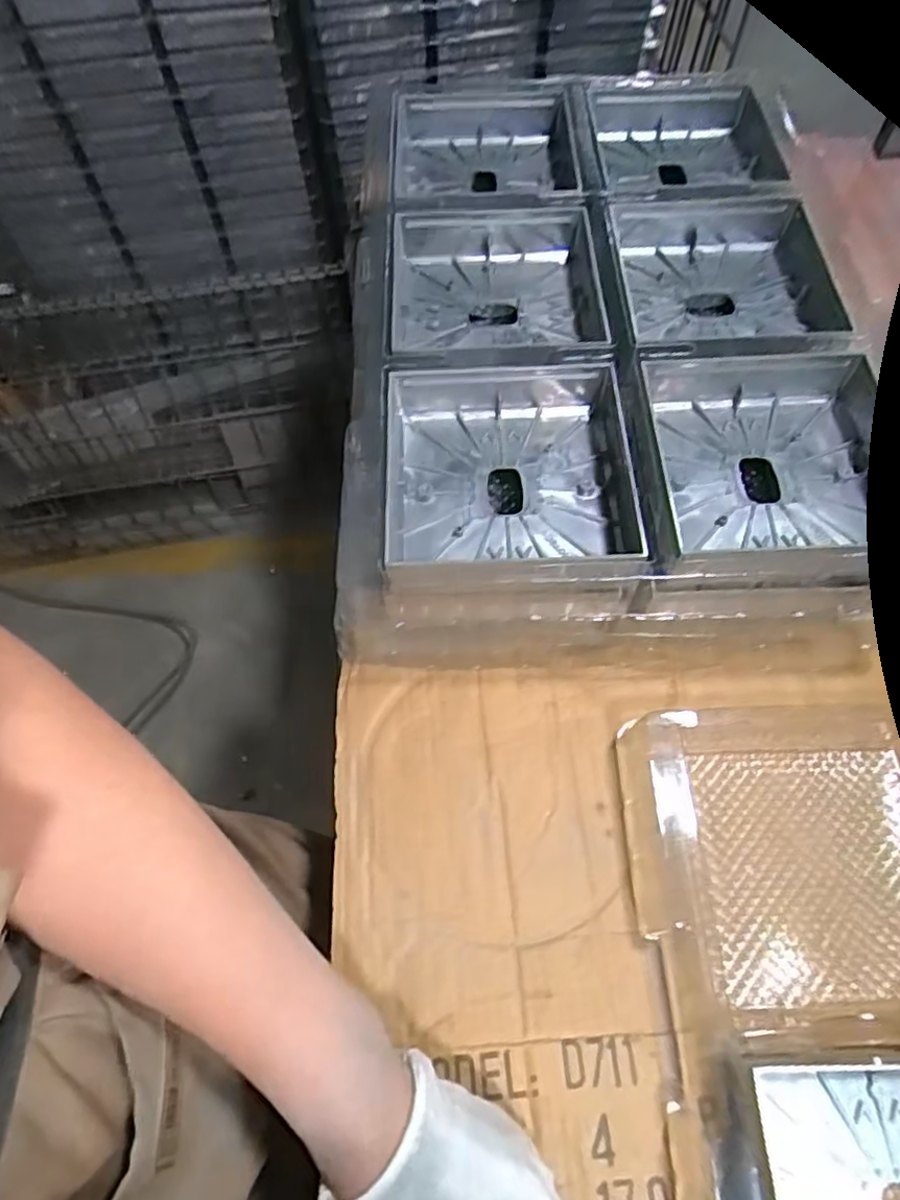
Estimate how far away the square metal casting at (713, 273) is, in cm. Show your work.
Edges: (615, 276), (830, 270)
Actual size ≈ 15.3 cm
Size in pixels = √((830 − 615)² + (276 − 270)²) = 215 px
Focal length ≈ 670 px
Distance from the camera = focal length × actual size / size in pixels = 670 × 15.3 / 215 = 47.7 cm
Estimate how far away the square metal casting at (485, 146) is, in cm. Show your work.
Edges: (393, 155), (573, 149)
Actual size ≈ 15.4 cm
Size in pixels = √((573 − 393)² + (155 − 149)²) = 180 px
Distance from the camera = focal length × actual size / size in pixels = 670 × 15.4 / 180 = 57.3 cm
